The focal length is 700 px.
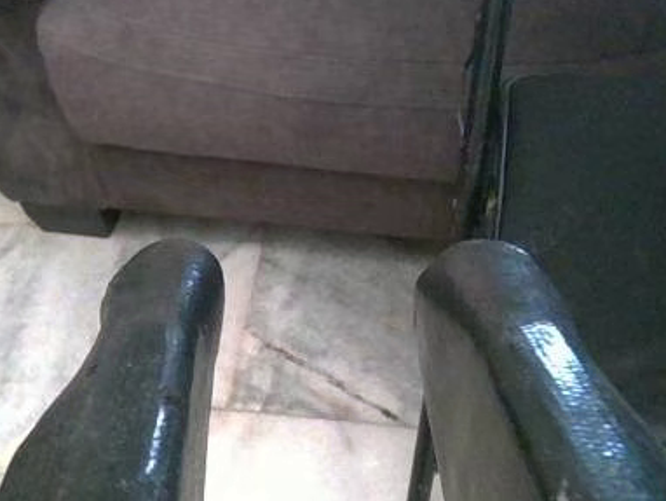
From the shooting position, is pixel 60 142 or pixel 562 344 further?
pixel 60 142

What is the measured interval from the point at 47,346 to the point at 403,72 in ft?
1.860

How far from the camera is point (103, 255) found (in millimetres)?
987

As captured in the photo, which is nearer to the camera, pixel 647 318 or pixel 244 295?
pixel 647 318

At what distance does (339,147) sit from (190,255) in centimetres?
65.8

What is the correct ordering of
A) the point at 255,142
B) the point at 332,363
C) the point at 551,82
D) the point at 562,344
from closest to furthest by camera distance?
1. the point at 562,344
2. the point at 551,82
3. the point at 255,142
4. the point at 332,363

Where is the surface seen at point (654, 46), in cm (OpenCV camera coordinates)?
(27.8, -17.7, 63.8)

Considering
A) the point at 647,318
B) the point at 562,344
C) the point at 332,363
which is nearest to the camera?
the point at 562,344

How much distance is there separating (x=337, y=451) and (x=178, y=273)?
2.421 feet

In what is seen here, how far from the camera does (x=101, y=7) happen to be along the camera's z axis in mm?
695

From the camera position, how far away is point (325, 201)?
2.782 ft

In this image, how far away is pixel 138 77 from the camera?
0.716 m

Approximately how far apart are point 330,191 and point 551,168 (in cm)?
34.7

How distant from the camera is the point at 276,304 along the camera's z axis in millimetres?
926

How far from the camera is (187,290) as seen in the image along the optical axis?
8.7cm

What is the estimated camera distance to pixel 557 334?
7.8 cm

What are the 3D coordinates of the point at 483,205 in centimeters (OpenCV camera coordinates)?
(11.1, -3.3, 53.8)

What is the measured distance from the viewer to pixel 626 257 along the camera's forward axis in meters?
0.466

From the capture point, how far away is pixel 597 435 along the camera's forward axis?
0.211ft

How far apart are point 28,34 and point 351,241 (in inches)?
19.39

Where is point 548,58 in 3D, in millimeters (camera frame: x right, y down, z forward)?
(190, -170, 645)

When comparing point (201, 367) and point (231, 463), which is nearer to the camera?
point (201, 367)

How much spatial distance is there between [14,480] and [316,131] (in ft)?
2.258
